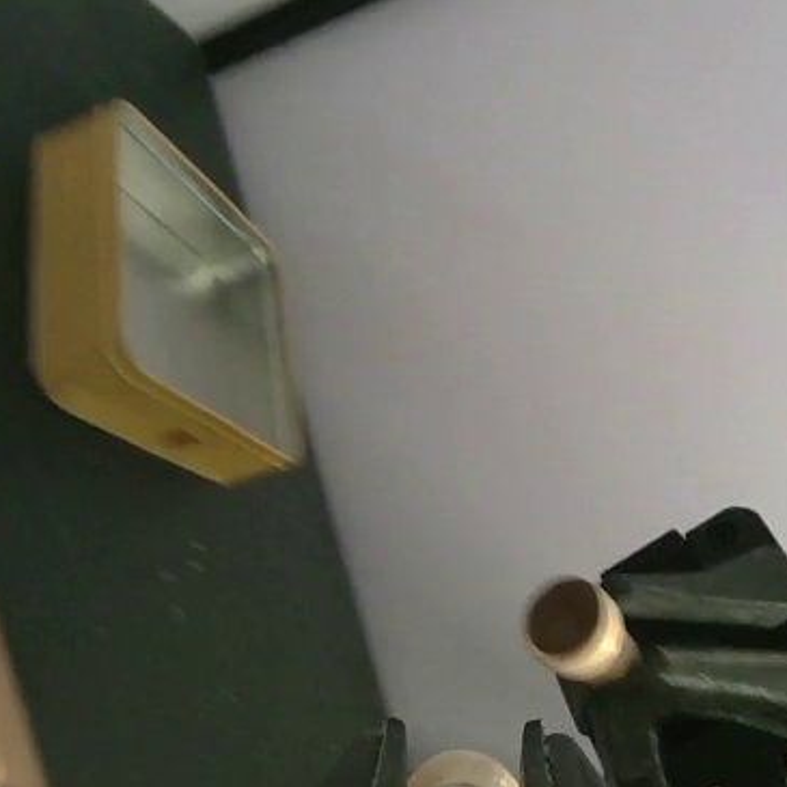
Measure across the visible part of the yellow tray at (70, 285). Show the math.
Physical size ≈ 21.8 cm
Opposite edges: (118, 99), (179, 467)
Size in pixels = √((179 − 118)² + (467 − 99)²) = 373 px
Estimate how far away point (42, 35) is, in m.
0.527
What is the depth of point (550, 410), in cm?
75.2
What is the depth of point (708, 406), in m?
0.718
